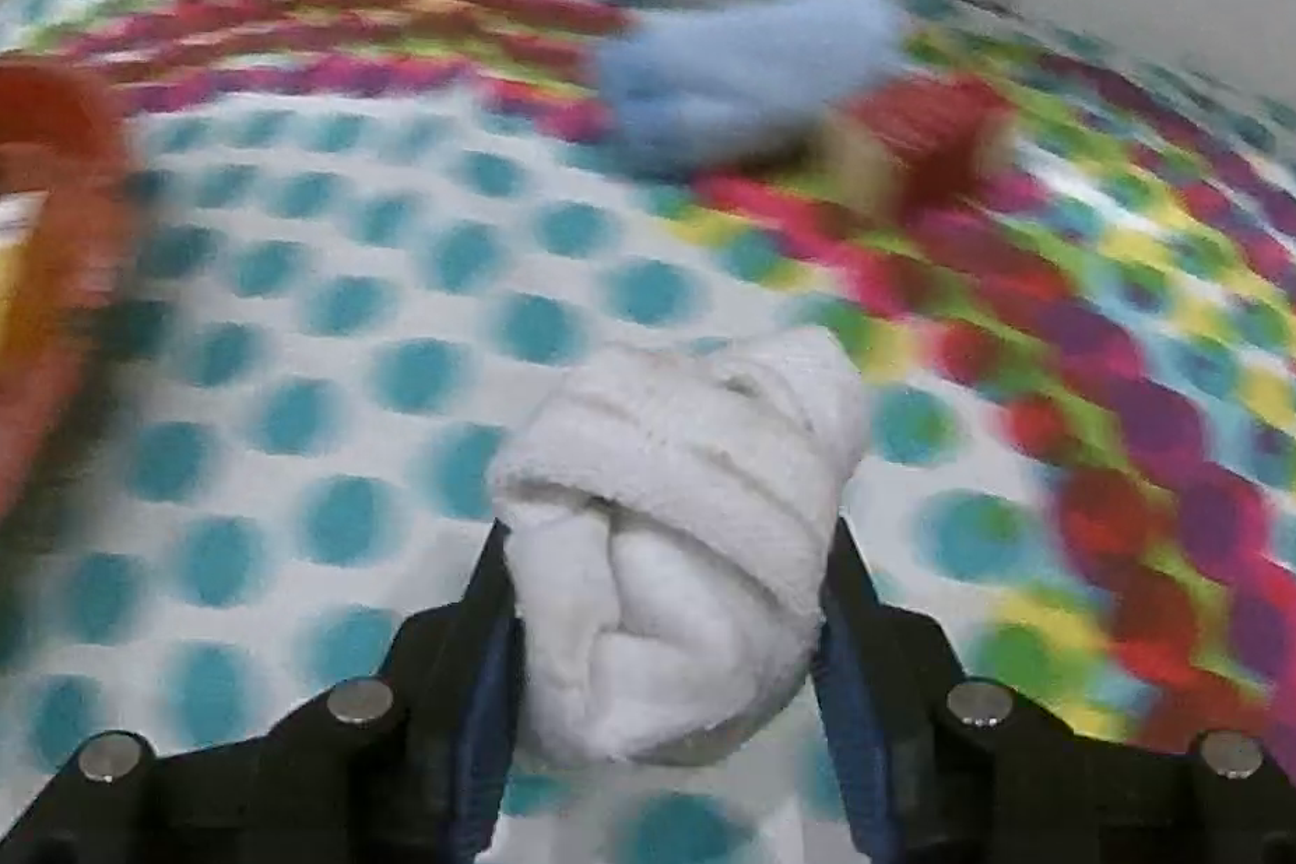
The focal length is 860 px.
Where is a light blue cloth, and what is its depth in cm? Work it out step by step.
Position in the image: (701, 90)
Endpoints: (607, 106), (903, 47)
Span in pixels = √((903 - 607)² + (106 - 47)²) = 302 px
True span ≈ 9.5 cm
Distance from the camera = focal length × true span / span in pixels = 860 × 9.5 / 302 = 27.1 cm
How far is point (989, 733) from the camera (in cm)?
7.0
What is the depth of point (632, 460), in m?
0.101
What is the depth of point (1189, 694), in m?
0.152
